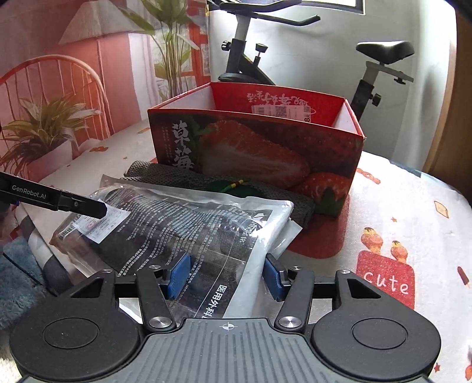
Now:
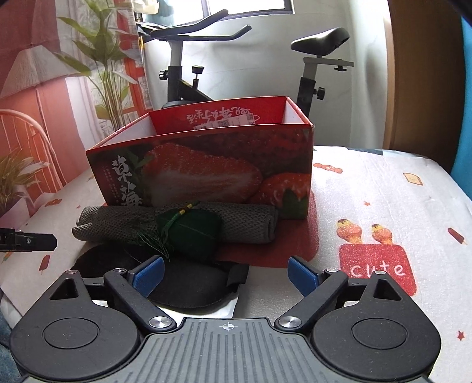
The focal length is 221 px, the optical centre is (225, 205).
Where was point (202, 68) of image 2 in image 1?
[266, 47]
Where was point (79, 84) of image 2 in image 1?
[142, 42]
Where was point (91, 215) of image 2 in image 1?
[141, 169]
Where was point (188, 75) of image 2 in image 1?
[251, 51]
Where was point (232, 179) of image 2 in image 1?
[282, 166]
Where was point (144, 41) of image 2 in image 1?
[210, 9]
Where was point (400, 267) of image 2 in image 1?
[405, 286]
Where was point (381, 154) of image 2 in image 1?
[419, 176]
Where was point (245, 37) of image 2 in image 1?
[312, 26]
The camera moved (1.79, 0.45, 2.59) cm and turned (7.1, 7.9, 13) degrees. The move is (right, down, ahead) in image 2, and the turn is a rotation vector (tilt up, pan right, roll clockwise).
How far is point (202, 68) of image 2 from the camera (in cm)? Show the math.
Same point in image 1: (266, 47)
Lens distortion: too large to triangulate
Estimated depth ≈ 82.6 cm
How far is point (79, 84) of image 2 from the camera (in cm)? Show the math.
Same point in image 1: (142, 42)
Lens distortion: too large to triangulate
Estimated depth ≈ 50.4 cm
